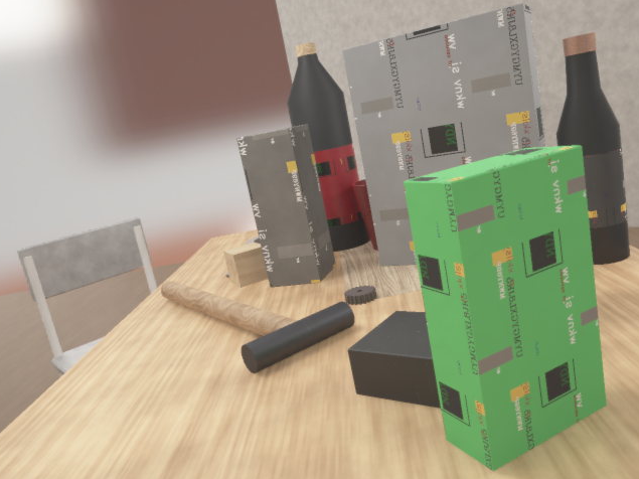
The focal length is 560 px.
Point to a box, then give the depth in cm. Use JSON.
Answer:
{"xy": [509, 298], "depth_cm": 29.2}

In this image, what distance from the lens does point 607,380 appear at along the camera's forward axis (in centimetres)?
36.4

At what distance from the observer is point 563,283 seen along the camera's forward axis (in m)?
0.309

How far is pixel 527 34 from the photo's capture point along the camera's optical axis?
584mm

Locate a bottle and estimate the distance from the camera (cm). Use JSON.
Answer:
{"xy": [329, 146], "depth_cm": 82.6}

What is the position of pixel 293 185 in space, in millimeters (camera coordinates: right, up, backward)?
(-32, 66, -691)

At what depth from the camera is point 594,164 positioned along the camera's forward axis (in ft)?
1.814

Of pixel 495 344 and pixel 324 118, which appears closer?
pixel 495 344

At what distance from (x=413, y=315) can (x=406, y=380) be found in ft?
0.238

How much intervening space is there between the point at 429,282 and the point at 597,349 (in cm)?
11.4

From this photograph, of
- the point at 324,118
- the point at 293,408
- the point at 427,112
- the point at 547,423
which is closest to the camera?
the point at 547,423

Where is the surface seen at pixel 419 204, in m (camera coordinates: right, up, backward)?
(0.053, 0.018, -0.296)

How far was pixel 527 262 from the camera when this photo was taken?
29.5 centimetres

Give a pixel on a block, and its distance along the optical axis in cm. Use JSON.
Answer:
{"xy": [246, 265], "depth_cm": 76.7}

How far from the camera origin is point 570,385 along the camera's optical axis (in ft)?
1.051

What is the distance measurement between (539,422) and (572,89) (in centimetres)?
37.8

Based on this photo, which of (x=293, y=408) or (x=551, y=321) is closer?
(x=551, y=321)

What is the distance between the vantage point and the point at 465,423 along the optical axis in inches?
12.28

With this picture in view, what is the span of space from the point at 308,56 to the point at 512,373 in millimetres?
640

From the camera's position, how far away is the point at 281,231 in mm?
713

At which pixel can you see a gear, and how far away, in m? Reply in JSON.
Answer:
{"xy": [360, 295], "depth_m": 0.603}
